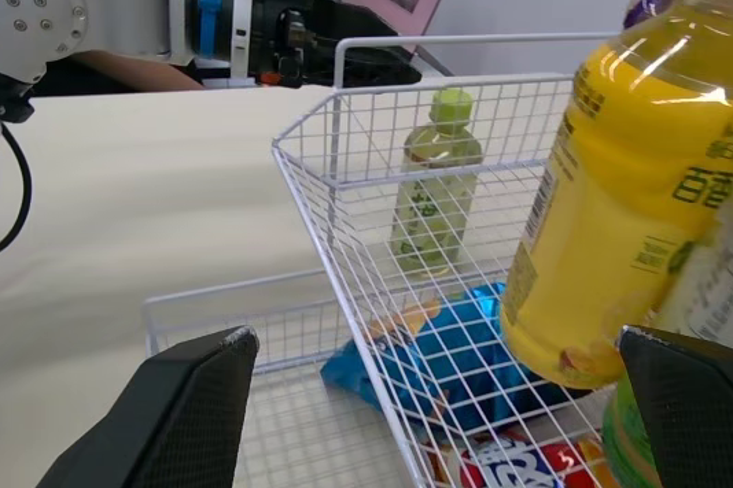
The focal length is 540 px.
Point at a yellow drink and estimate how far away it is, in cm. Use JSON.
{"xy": [674, 99], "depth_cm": 13.5}
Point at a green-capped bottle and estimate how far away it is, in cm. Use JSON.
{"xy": [433, 207], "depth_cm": 39.8}
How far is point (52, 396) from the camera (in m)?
0.34
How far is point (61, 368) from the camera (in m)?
0.35
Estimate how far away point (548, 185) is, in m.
0.18
